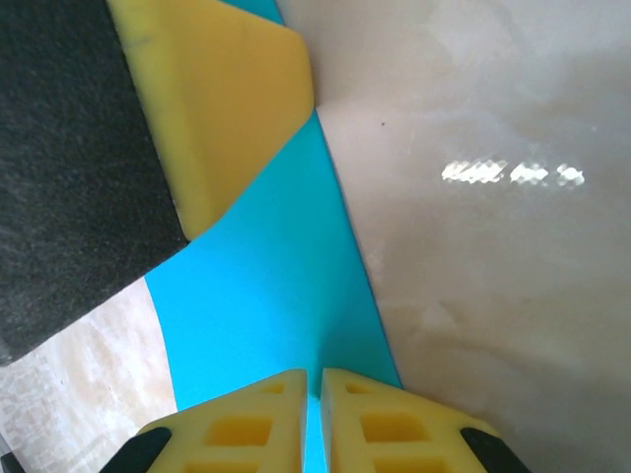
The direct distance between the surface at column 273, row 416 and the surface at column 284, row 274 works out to 3.4 cm.
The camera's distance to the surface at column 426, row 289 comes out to 7.0 cm.
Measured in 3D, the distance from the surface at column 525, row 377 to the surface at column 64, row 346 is 24.0 cm.
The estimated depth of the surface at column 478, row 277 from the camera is 6.4 cm.
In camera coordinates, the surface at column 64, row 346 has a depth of 21.9 cm.
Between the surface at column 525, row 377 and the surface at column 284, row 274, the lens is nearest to the surface at column 525, row 377.
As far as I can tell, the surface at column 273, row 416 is 6.8 cm from the camera.
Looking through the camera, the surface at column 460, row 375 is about 6.9 cm away.
